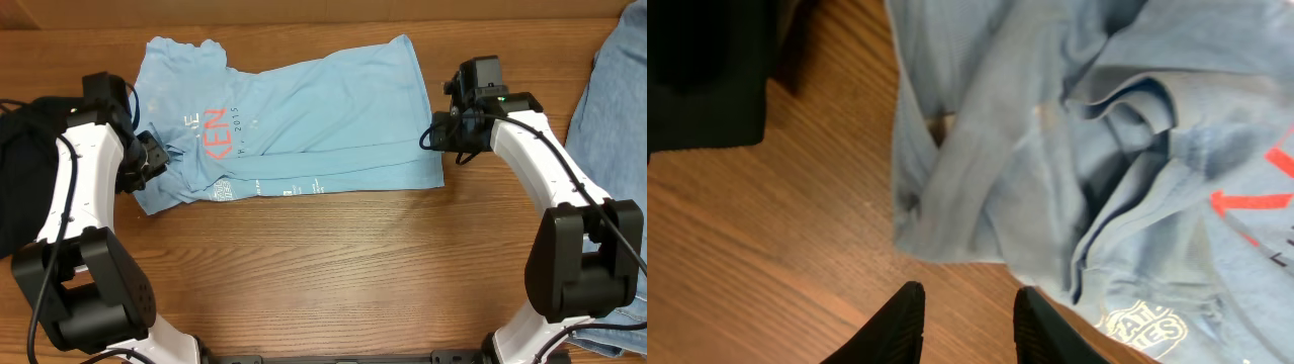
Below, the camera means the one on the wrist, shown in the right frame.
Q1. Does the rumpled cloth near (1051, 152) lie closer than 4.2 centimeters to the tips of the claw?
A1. No.

